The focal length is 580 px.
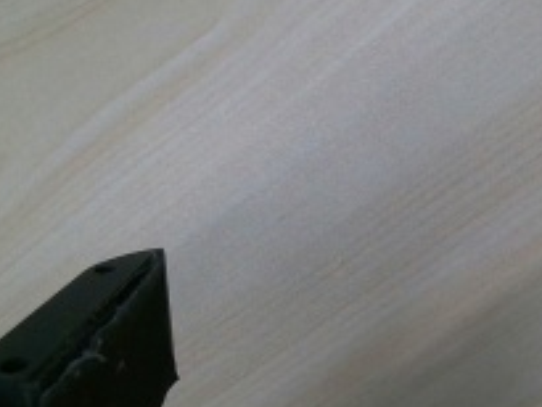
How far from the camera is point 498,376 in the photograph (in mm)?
123

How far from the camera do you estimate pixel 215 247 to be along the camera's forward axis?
0.15 meters

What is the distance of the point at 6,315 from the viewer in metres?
0.17

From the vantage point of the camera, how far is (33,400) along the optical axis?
0.07 meters

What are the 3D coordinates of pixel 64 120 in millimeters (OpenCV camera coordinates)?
(-56, -23, 172)

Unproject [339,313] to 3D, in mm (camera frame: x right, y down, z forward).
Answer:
(17, 27, 138)

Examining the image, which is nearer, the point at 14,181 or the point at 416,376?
the point at 416,376

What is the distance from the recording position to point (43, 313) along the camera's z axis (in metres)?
0.08

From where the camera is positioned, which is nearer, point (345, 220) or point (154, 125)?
point (345, 220)

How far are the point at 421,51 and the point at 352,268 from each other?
2.28 inches

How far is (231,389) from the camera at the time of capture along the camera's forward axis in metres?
0.14

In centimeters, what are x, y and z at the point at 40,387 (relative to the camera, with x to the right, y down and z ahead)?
(-2.5, 2.1, 6.7)

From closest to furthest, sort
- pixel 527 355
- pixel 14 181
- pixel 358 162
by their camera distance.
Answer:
1. pixel 527 355
2. pixel 358 162
3. pixel 14 181

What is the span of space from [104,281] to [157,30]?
0.10 m

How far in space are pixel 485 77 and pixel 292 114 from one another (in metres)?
0.05

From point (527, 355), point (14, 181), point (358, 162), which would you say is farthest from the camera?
point (14, 181)

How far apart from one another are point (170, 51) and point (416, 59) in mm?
67

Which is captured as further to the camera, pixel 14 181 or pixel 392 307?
pixel 14 181

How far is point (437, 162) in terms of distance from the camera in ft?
0.45

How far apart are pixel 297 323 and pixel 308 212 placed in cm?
2.8

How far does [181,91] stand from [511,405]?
11.7cm

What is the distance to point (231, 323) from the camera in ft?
0.48

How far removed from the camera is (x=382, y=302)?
0.443 ft
